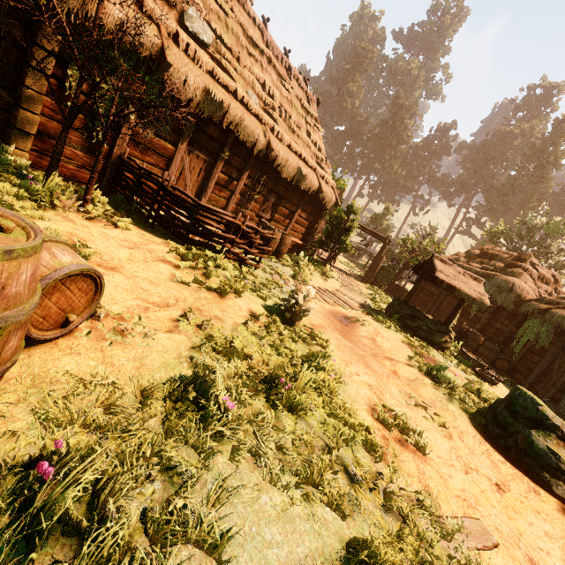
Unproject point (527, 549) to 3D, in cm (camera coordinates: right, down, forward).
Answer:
(269, 294, 311)

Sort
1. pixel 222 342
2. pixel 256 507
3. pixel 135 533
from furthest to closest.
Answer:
pixel 222 342 → pixel 256 507 → pixel 135 533

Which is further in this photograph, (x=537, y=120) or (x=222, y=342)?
(x=537, y=120)

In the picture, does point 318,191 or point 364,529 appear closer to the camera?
point 364,529

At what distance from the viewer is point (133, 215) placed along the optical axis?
618cm

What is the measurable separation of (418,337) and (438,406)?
16.8 feet

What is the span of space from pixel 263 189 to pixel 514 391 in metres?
9.46

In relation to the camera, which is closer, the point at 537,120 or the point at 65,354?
the point at 65,354

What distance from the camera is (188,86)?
22.5ft

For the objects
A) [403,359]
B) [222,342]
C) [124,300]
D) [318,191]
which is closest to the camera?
[222,342]

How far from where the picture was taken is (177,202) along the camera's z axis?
231 inches

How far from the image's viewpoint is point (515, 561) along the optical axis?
2.77 meters

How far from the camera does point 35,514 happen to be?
1.16 meters

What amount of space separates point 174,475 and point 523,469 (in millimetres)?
5471

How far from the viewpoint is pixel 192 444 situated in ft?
6.27

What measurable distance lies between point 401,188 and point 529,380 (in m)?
52.2

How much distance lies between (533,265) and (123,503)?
22.2 m

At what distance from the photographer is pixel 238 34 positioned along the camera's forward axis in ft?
30.6

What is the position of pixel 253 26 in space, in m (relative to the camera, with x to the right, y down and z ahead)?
(-1.11, -9.94, 10.95)

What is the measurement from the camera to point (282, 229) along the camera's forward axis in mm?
13359

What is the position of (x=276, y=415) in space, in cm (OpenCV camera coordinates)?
(-5, 122, 259)

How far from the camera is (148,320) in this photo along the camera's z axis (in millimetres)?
3195

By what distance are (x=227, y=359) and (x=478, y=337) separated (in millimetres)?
14666
